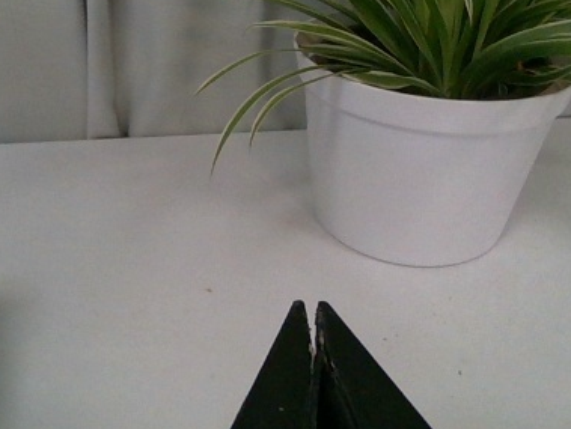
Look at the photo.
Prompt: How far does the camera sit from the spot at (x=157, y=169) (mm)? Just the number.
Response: 513

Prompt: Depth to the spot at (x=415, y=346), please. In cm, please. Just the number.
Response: 35.5

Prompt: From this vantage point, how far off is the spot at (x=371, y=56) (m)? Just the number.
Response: 0.369

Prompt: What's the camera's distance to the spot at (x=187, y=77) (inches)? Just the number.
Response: 21.1

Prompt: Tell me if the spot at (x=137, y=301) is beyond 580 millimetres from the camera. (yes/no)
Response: no

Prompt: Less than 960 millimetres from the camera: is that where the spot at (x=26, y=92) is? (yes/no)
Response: yes

